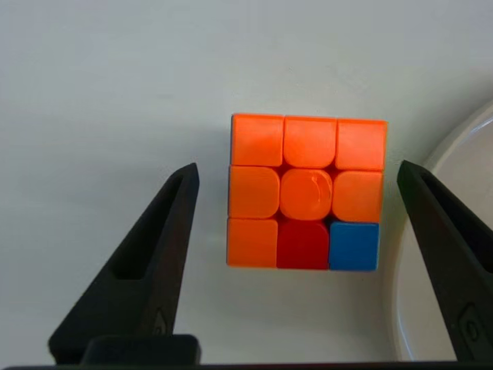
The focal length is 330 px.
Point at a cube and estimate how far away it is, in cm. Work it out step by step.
Position in the image: (305, 192)
Endpoints: (228, 189), (381, 197)
Apparent size = sqrt((381 - 228)**2 + (197 - 189)**2) = 153 px
True size ~ 5.7 cm
Distance = focal length * true size / apparent size = 330 * 5.7 / 153 = 12.3 cm
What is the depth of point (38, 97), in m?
0.168
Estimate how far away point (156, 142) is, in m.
0.172
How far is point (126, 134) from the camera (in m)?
0.171
